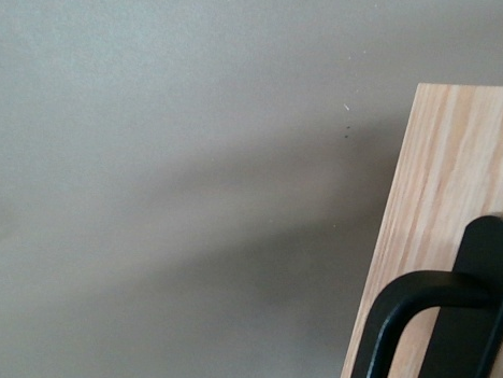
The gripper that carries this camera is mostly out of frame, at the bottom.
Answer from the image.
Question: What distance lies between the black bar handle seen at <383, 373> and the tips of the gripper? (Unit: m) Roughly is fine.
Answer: I'd put it at 0.06 metres.

